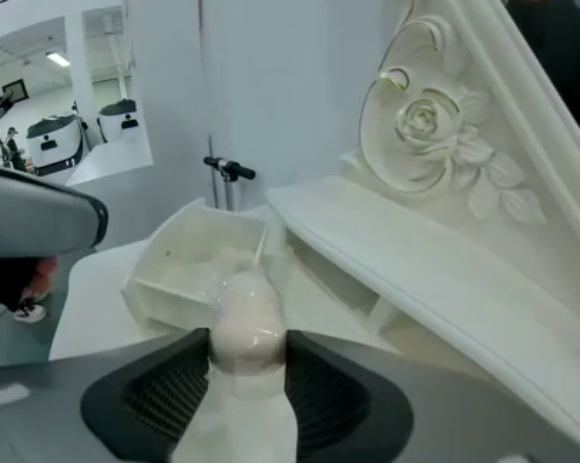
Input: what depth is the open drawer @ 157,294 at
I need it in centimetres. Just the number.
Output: 15.3
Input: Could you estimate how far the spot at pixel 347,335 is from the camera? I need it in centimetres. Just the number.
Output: 20.4
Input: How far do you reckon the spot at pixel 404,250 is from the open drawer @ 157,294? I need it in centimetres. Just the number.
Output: 21.0
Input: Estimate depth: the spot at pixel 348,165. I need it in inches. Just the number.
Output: 11.4
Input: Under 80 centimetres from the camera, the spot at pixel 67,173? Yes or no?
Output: no
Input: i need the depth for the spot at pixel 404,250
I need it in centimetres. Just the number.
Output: 17.8
